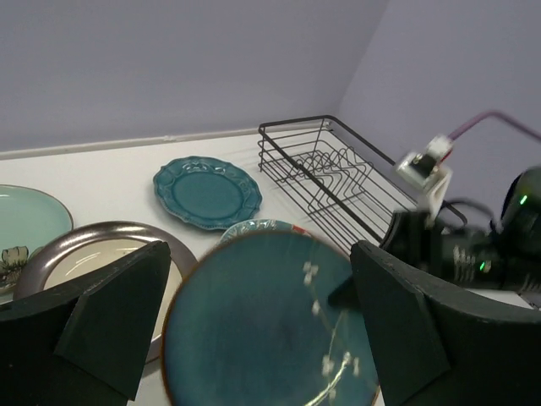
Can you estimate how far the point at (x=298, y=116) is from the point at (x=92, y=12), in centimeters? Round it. 59
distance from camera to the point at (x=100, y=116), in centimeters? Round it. 64
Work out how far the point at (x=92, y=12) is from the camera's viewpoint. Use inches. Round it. 21
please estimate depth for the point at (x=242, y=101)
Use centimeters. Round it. 82
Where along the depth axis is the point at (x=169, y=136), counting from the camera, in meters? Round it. 0.76
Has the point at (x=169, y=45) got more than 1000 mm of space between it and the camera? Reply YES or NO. NO
